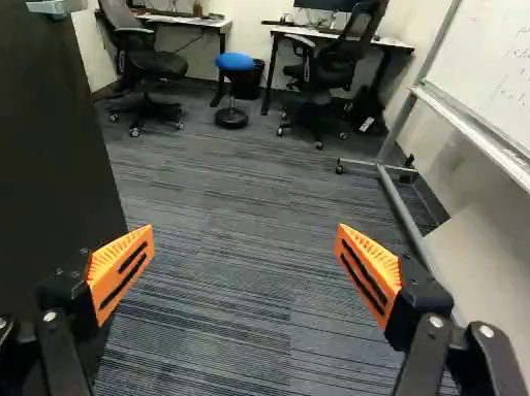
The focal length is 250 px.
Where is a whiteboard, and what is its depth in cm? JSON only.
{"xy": [495, 64], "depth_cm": 92.4}
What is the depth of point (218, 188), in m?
1.592
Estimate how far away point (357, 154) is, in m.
2.080
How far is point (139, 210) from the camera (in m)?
1.379
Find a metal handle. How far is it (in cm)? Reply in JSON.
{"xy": [57, 2], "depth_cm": 46.9}
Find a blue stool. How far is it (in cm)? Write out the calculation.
Position in the image: (236, 66)
Opposite edges: (234, 128), (235, 53)
Size in pixels = √((235 - 234)² + (128 - 53)²) = 75 px
True size ≈ 61.4 cm
Distance from the camera = focal length · true size / size in pixels = 250 · 61.4 / 75 = 204.7 cm
